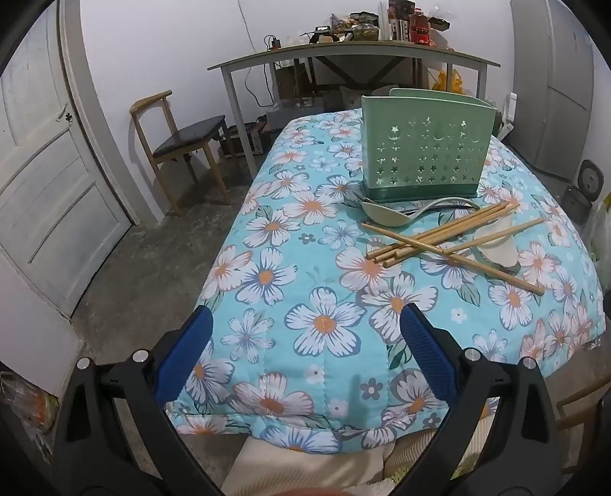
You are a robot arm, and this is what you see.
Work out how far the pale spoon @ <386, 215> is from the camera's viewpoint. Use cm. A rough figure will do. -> 23 centimeters
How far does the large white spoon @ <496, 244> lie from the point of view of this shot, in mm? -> 195 millimeters
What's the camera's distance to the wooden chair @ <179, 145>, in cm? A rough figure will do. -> 92 centimeters
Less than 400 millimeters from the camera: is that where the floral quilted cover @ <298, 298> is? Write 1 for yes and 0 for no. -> 1
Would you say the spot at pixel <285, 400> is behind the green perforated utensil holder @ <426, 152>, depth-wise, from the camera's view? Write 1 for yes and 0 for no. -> 0
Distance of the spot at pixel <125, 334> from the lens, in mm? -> 696 millimeters
